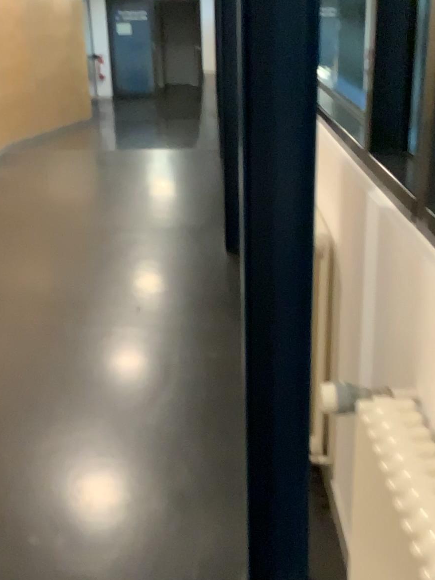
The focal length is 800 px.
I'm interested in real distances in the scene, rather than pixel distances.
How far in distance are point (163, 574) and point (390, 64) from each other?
145 centimetres

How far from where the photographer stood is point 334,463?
2.14m

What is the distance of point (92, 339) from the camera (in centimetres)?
378

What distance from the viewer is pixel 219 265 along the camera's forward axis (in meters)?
4.68

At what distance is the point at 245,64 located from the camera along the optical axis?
1663 mm

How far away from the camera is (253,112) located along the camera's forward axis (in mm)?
1662

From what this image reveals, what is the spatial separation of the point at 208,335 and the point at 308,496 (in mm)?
1420

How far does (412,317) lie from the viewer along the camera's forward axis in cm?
145

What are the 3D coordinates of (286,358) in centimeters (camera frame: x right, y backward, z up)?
(16, -179, -15)

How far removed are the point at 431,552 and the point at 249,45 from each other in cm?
109

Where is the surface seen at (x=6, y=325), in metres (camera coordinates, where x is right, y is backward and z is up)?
(-1.04, -3.99, -0.17)

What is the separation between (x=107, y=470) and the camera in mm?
2698

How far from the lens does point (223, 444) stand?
2.83m

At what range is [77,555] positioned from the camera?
2271 millimetres

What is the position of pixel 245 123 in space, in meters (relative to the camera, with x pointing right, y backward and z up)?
(0.06, -1.70, 0.35)
